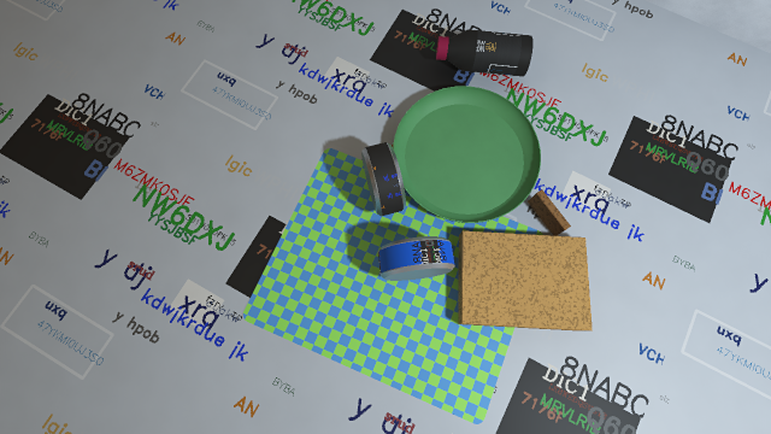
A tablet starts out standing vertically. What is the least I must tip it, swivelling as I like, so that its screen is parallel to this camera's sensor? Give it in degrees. 74 degrees
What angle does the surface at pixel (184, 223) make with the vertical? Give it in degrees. 90 degrees
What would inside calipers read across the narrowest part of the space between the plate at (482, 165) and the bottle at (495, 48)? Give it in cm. 3 cm
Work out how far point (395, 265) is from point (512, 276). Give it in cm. 15 cm
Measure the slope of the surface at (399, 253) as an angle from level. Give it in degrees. 29 degrees
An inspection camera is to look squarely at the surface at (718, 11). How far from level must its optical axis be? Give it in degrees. 0 degrees
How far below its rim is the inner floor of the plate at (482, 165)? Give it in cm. 2 cm
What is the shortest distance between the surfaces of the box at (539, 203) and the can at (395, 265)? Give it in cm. 13 cm
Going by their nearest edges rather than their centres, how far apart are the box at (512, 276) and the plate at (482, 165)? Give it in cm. 1 cm
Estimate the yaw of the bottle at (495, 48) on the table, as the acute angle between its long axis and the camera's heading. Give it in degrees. 86 degrees
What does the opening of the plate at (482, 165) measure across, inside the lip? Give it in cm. 19 cm
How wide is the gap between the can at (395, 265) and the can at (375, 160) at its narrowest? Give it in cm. 4 cm
